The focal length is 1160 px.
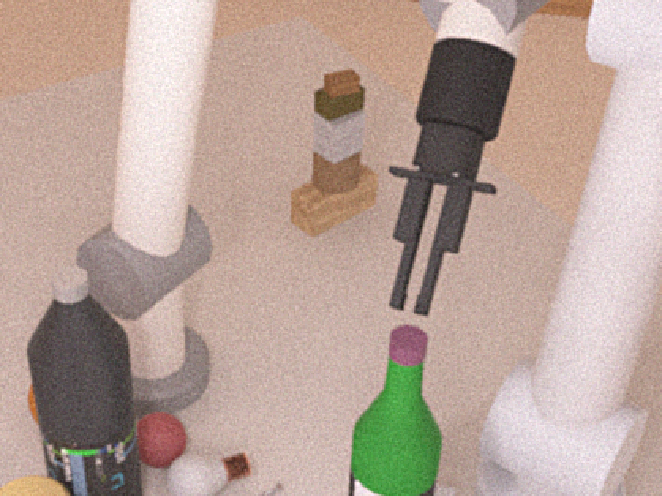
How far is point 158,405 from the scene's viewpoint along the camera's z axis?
122.5 cm

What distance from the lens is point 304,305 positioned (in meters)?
1.391

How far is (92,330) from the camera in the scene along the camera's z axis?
3.130 feet

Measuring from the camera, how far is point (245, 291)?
1.407 metres

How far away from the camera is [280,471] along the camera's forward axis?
1.190m

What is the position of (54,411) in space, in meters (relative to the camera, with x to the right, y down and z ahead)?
(-0.238, 0.141, 0.982)

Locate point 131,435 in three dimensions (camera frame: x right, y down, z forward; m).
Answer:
(-0.181, 0.170, 1.042)

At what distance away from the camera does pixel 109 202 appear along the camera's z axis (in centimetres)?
153.5

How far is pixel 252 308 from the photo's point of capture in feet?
4.536

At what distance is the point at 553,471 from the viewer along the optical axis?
1071 mm

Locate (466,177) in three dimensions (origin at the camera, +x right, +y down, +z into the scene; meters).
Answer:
(0.115, -0.059, 0.987)

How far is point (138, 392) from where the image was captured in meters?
1.219
